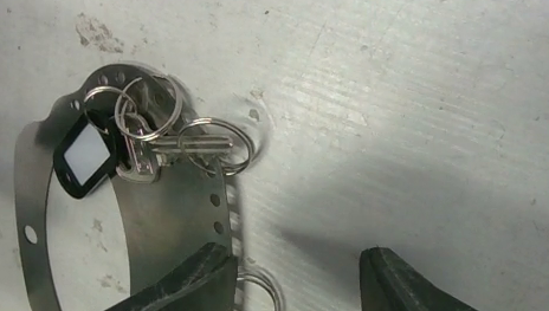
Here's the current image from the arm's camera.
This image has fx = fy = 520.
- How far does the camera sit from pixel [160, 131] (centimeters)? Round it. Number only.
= 17
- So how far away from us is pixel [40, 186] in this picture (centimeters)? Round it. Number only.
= 22
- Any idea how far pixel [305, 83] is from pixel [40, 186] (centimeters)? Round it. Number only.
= 13
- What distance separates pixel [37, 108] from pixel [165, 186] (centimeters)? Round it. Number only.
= 7
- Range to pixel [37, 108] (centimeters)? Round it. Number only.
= 21
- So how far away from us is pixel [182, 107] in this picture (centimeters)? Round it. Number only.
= 17
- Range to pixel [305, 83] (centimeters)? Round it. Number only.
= 15
